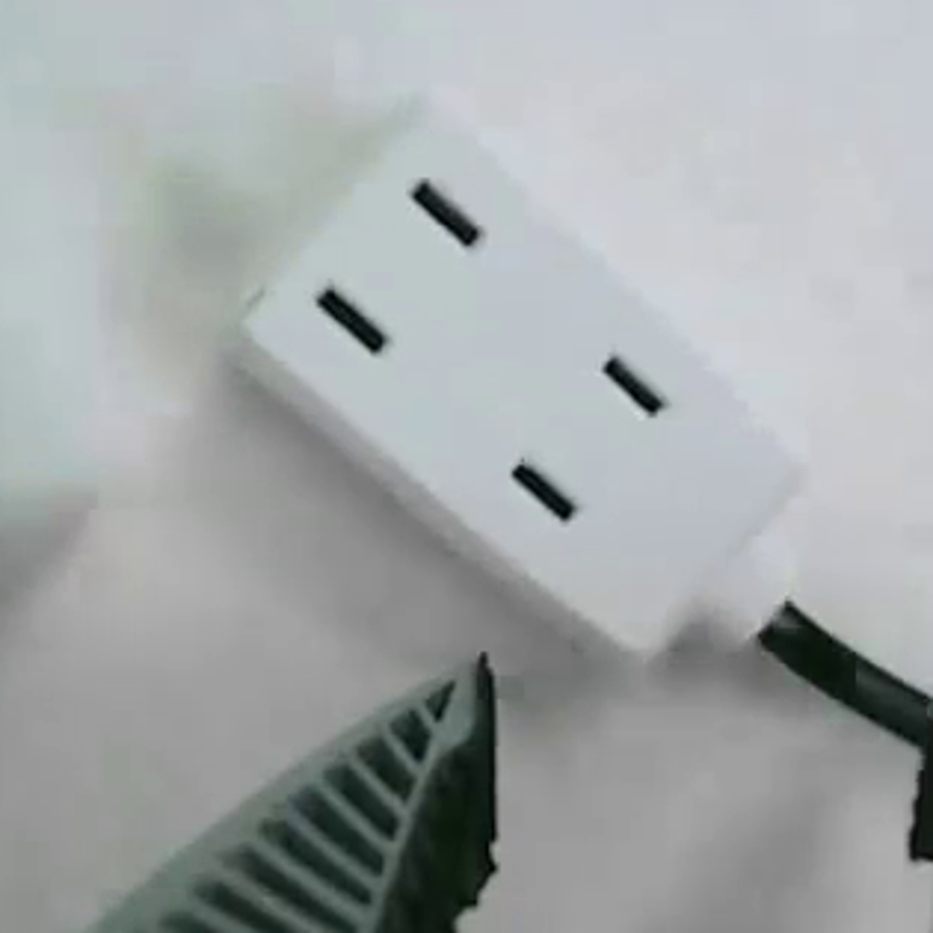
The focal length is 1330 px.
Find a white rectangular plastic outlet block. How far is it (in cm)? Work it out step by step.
Location: (513, 422)
Edges: (315, 214), (758, 630)
Span in the image = sqrt((758 - 315)^2 + (630 - 214)^2) = 608 px
Physical span ≈ 5.9 cm
Distance from the camera = focal length * physical span / span in the image = 1330 * 5.9 / 608 = 12.9 cm
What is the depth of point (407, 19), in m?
0.142
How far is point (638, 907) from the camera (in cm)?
14.1
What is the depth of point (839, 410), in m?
0.145
